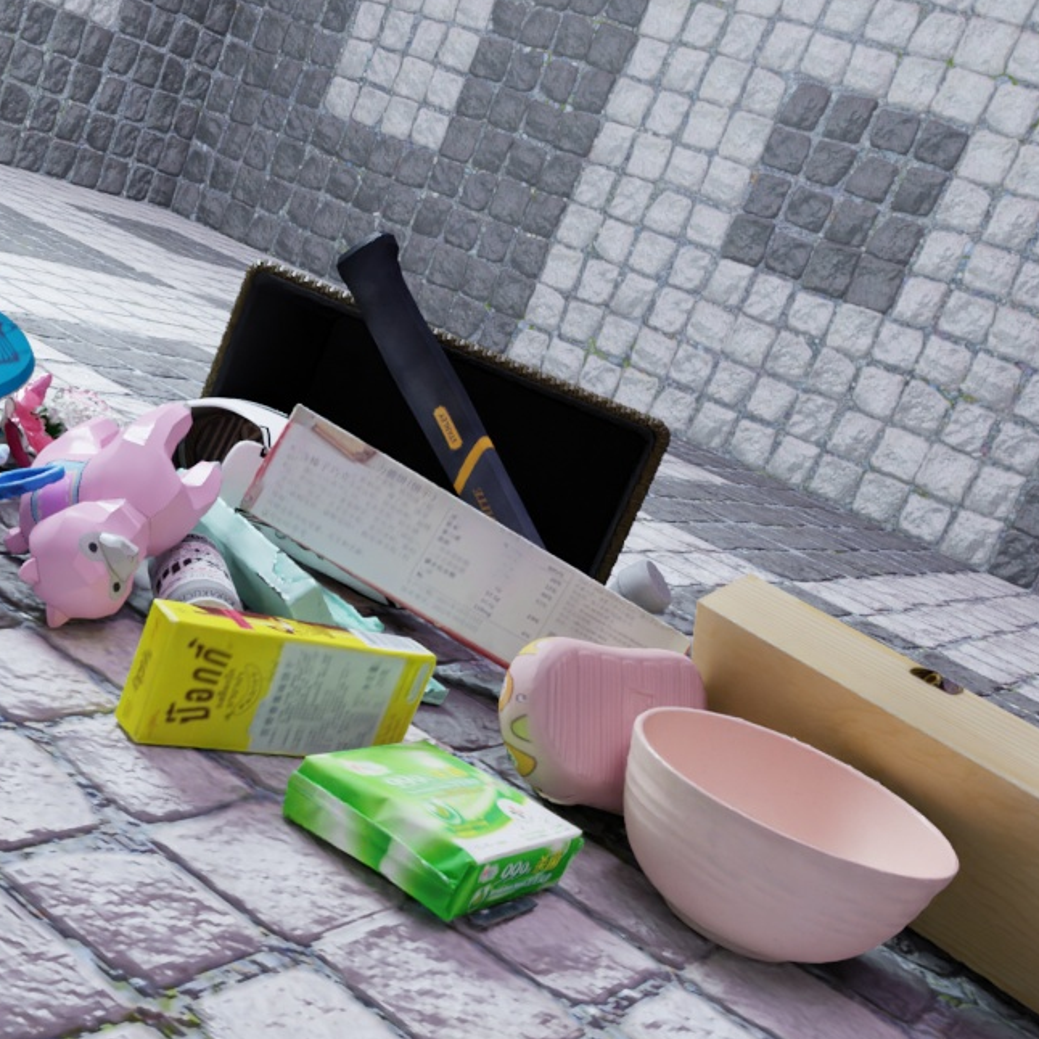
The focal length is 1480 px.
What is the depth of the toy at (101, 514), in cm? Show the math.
Edges: (18, 572), (220, 468)
Physical size ≈ 12.3 cm
Size in the image = √((220 - 18)² + (572 - 468)²) = 227 px
Distance from the camera = focal length × physical size / size in the image = 1480 × 12.3 / 227 = 80.2 cm
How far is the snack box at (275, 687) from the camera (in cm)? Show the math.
Edges: (129, 669), (415, 713)
Physical size ≈ 13.4 cm
Size in the image = √((415 - 129)² + (713 - 669)²) = 289 px
Distance from the camera = focal length × physical size / size in the image = 1480 × 13.4 / 289 = 68.6 cm
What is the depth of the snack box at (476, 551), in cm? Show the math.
Edges: (288, 418), (683, 653)
Physical size ≈ 27.7 cm
Size in the image = √((683 - 288)² + (653 - 418)²) = 460 px
Distance from the camera = focal length × physical size / size in the image = 1480 × 27.7 / 460 = 89.1 cm
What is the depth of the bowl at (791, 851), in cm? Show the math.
Edges: (634, 722), (951, 881)
Physical size ≈ 16.4 cm
Size in the image = √((951 - 634)² + (881 - 722)²) = 355 px
Distance from the camera = focal length × physical size / size in the image = 1480 × 16.4 / 355 = 68.4 cm
